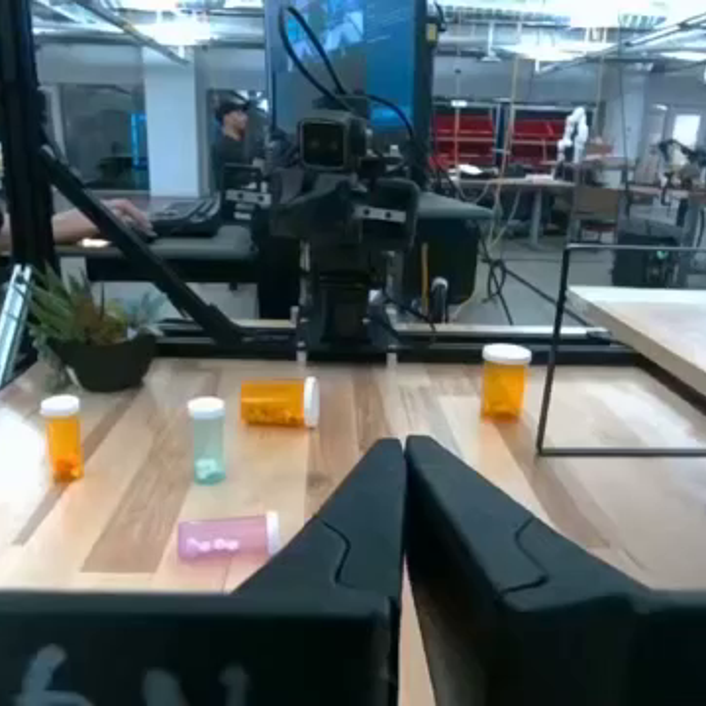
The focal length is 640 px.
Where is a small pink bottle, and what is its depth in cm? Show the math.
Pixel: (238, 536)
Edge pixels: (176, 540), (280, 532)
Span in the image = √((280 − 176)² + (540 − 532)²) = 104 px
Actual span ≈ 7.0 cm
Depth = focal length × actual span ÷ span in the image = 640 × 7.0 ÷ 104 = 43.1 cm
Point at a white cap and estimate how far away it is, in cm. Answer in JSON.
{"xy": [57, 408], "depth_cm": 49.5}
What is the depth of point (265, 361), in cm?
80.0
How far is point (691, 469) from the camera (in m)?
0.559
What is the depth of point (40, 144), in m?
0.689
